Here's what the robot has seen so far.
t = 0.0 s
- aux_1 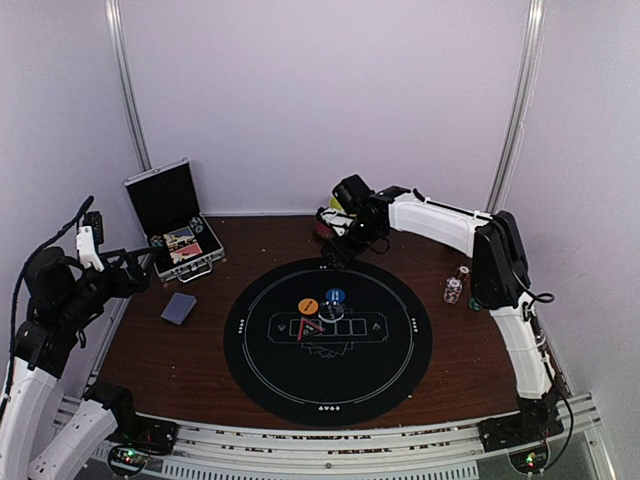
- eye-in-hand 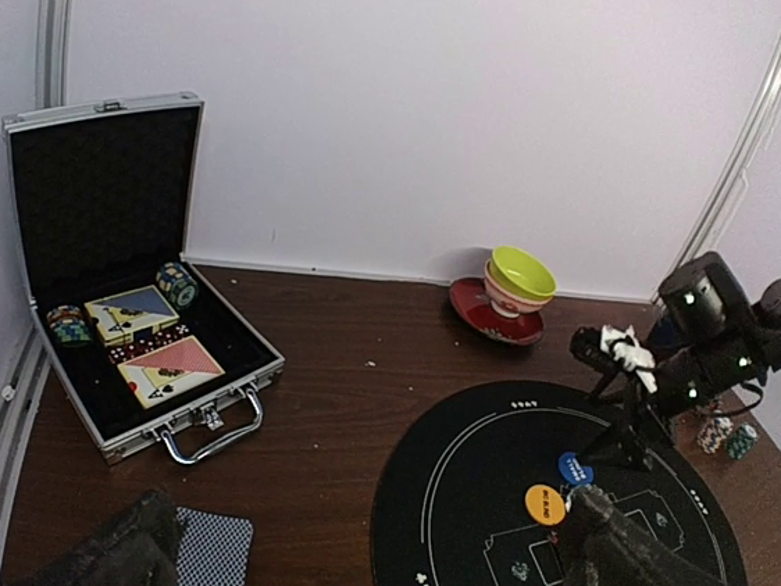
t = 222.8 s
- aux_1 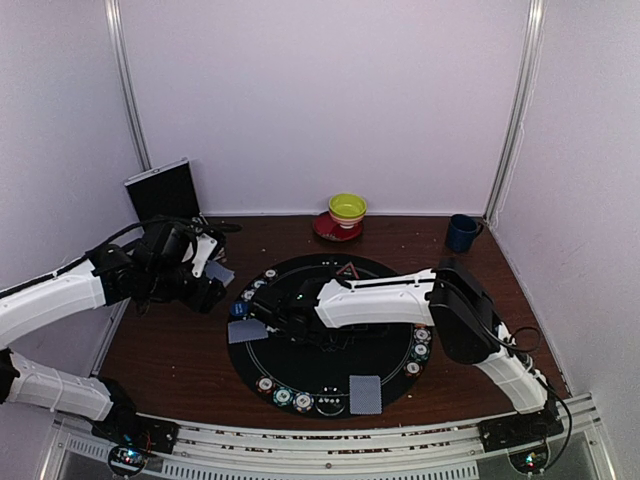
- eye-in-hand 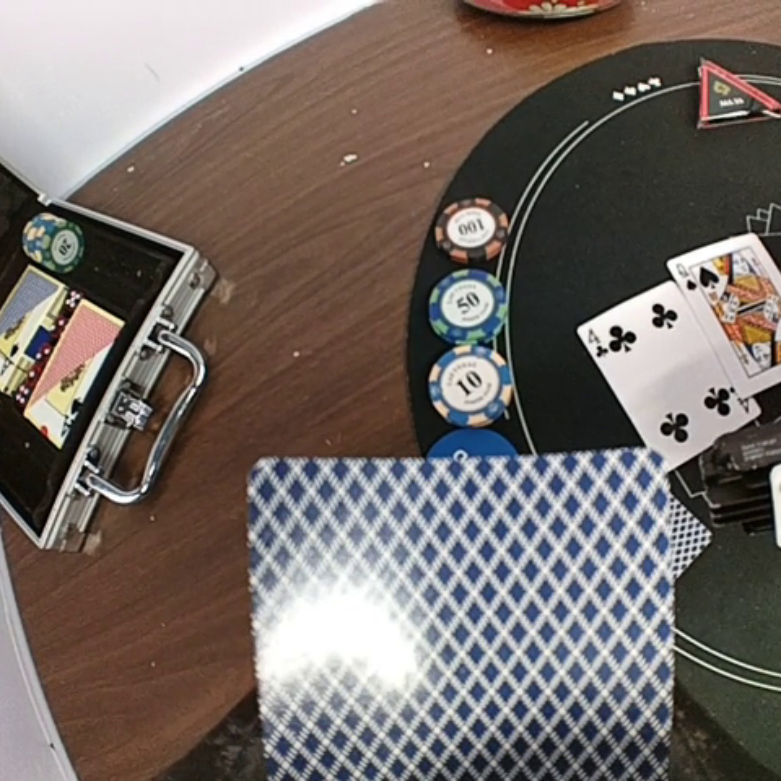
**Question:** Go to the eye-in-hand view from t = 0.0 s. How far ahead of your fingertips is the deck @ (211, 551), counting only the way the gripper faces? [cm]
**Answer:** 12.6 cm

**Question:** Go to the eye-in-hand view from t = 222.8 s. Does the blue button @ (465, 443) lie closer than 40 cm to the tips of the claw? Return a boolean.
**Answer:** true

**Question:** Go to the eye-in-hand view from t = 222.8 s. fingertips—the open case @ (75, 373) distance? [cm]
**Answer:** 32.6 cm

